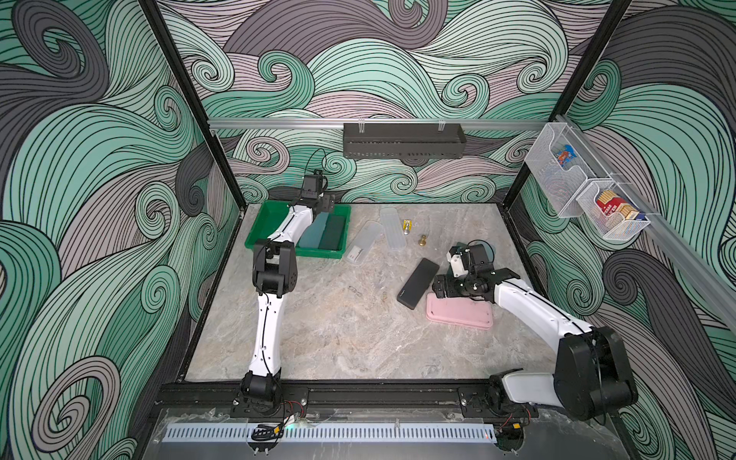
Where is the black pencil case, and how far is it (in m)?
(415, 288), 0.956 m
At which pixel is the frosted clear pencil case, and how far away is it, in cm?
(367, 237), 111.9 cm
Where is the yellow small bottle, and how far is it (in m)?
(406, 224), 1.101 m
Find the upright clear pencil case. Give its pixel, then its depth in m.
(396, 239), 1.107 m
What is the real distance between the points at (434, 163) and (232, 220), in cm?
88.4
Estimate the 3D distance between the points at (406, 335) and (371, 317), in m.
0.123
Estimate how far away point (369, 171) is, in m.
1.158
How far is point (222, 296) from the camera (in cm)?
95.7
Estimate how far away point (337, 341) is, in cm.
85.7
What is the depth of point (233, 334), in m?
0.872
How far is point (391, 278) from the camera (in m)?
1.000
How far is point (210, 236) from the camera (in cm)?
103.2
